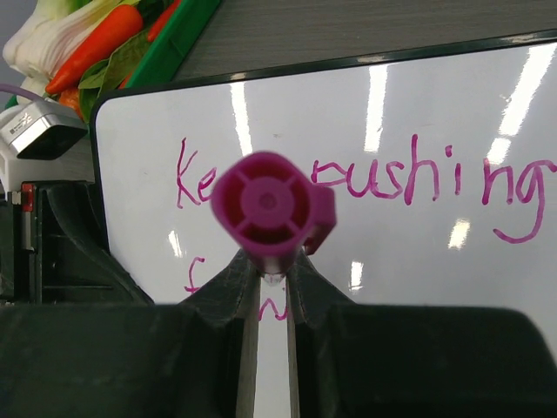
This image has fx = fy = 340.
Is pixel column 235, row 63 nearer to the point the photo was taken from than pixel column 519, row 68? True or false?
False.
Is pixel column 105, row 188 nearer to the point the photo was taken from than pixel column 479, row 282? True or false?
False.
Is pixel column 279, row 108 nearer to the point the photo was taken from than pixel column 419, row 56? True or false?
False.
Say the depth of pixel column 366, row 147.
Pixel column 366, row 147 has a depth from the camera of 19 cm.
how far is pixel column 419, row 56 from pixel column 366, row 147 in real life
Going straight from pixel column 366, row 147 to pixel column 419, row 56 covers 5 cm.
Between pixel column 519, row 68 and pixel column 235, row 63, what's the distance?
Going straight from pixel column 519, row 68 to pixel column 235, row 63 covers 42 cm.
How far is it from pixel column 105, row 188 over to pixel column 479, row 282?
Taking depth into account, pixel column 105, row 188 and pixel column 479, row 282 are 26 cm apart.
